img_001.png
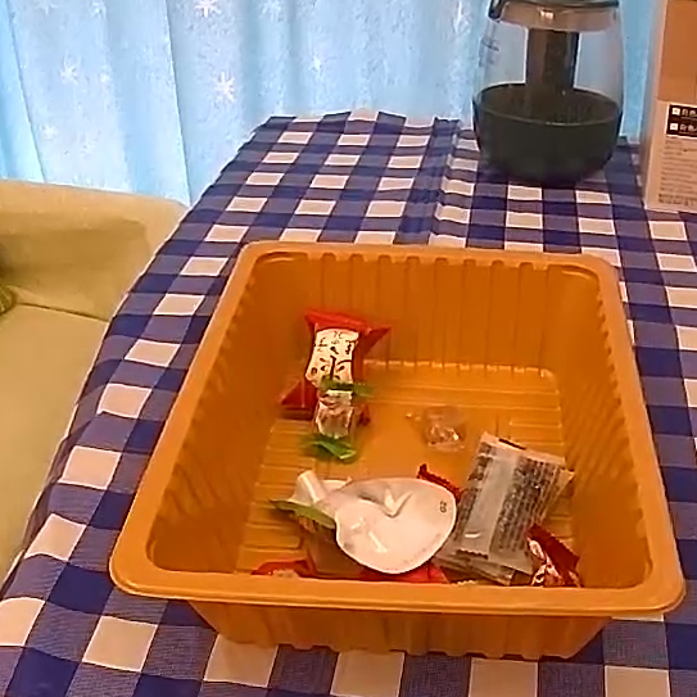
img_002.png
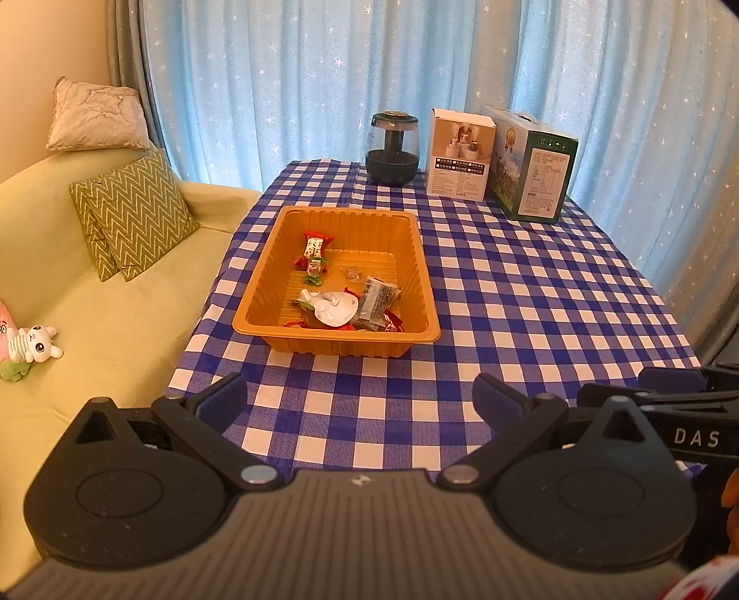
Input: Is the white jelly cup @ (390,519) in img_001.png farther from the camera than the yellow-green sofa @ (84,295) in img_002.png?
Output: no
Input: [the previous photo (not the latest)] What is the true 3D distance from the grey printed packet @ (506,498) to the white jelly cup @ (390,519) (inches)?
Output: 2.5 inches
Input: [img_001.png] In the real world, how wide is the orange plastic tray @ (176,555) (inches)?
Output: 8.5 inches
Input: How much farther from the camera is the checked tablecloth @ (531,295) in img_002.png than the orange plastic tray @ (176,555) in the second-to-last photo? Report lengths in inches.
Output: 4.7 inches
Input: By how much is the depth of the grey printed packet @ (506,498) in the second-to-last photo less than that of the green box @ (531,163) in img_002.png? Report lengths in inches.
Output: 6.0 inches
